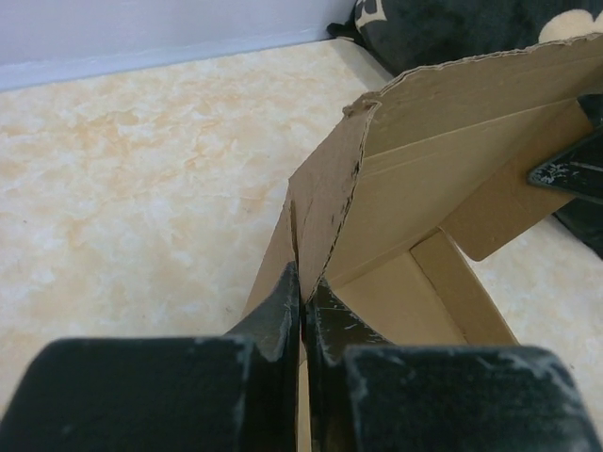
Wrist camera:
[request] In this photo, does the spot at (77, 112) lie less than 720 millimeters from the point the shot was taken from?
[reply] yes
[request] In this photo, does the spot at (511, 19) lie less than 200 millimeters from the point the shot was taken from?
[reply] no
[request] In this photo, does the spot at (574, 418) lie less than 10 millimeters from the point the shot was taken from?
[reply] no
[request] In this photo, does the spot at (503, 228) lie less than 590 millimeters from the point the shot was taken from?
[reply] yes
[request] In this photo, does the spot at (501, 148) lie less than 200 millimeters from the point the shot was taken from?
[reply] no
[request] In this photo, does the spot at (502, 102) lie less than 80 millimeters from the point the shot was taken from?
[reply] no
